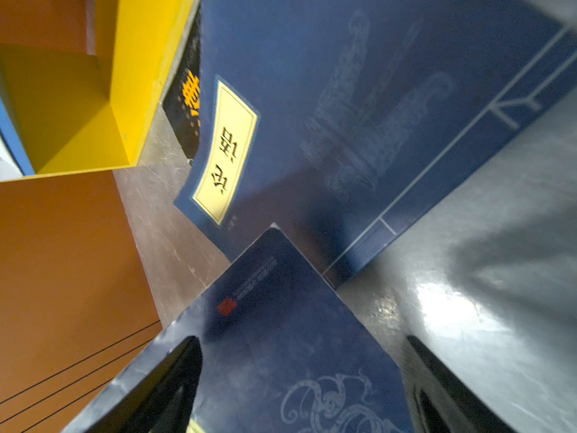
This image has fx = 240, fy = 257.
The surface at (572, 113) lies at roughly 0.067m from the camera.
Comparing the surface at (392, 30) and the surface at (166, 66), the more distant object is the surface at (166, 66).
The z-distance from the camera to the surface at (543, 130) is 0.072m.
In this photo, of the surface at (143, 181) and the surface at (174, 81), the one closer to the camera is the surface at (174, 81).
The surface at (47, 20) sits 0.482m from the camera.
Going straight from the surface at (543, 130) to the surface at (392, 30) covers 0.056m.
